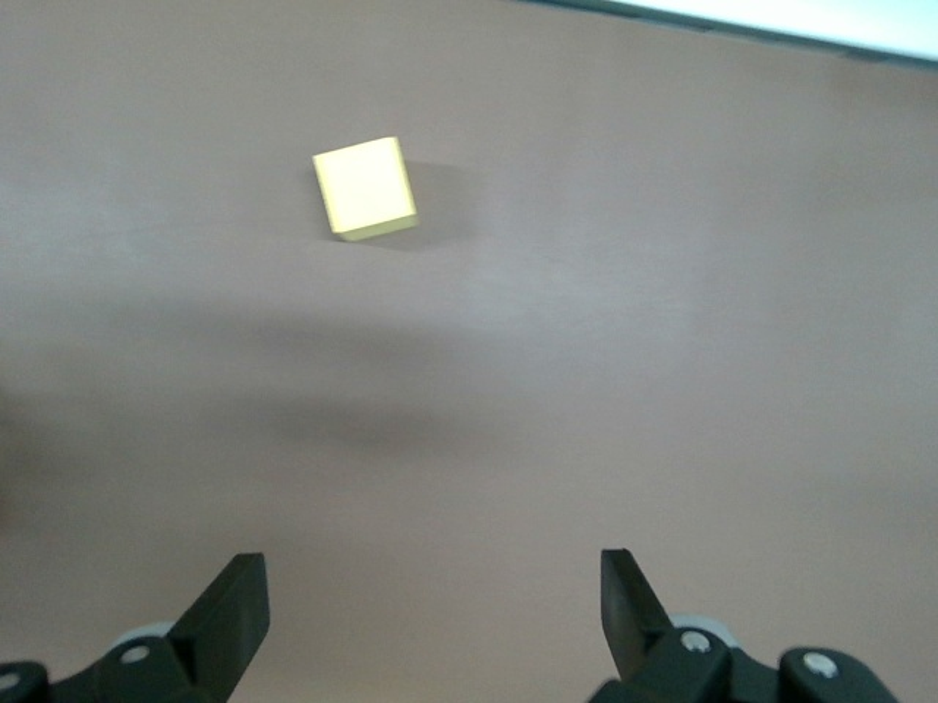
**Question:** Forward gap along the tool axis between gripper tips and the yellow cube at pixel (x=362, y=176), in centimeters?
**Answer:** Estimated 28.6 centimeters.

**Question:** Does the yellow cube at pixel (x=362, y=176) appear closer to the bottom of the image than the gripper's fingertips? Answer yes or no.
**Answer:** No.

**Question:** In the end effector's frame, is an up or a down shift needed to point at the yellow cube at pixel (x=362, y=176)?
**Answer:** Shift up.

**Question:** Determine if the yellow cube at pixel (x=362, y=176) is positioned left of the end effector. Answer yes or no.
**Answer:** Yes.

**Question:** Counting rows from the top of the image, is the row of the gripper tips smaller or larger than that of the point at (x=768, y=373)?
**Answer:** The row number is larger for the gripper tips.

